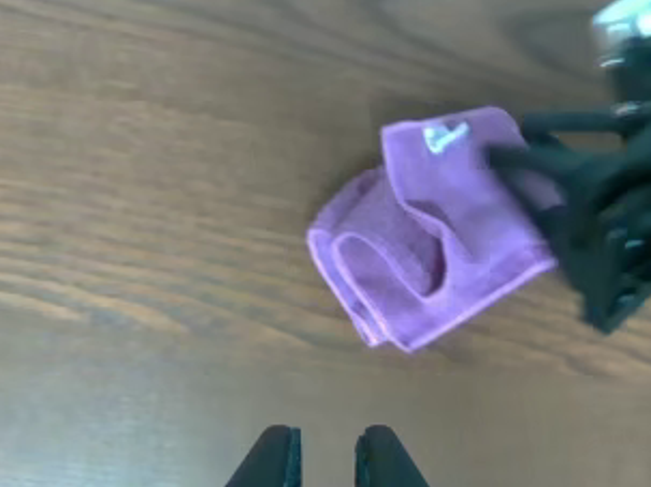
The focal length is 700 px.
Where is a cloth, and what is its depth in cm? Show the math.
Pixel: (426, 241)
Edge pixels: (382, 139), (484, 305)
Apparent size = sqrt((484 - 382)^2 + (305 - 139)^2) = 195 px
Real size: about 11.3 cm
Depth = focal length * real size / apparent size = 700 * 11.3 / 195 = 40.6 cm
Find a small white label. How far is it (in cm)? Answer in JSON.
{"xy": [439, 136], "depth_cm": 40.8}
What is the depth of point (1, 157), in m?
0.43
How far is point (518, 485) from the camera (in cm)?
42.5
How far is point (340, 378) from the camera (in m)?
0.43
